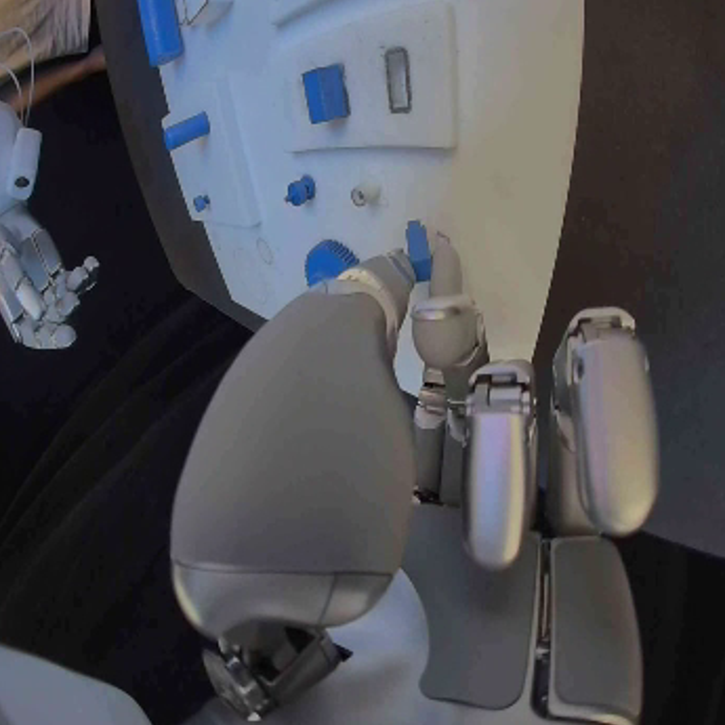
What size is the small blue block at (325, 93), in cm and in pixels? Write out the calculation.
Actual size ≈ 2.1 cm
Opposite edges: (320, 67), (331, 119)
Size in pixels = √((331 − 320)² + (119 − 67)²) = 53 px
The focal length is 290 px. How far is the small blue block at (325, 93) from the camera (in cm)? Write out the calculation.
Depth = focal length × actual size / size in pixels = 290 × 2.1 / 53 = 11.5 cm
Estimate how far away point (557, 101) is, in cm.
8.7
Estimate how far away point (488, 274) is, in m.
0.147
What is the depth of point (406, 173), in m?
0.143
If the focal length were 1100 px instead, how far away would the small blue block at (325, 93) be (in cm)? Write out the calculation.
Depth = focal length × actual size / size in pixels = 1100 × 2.1 / 53 = 43.6 cm
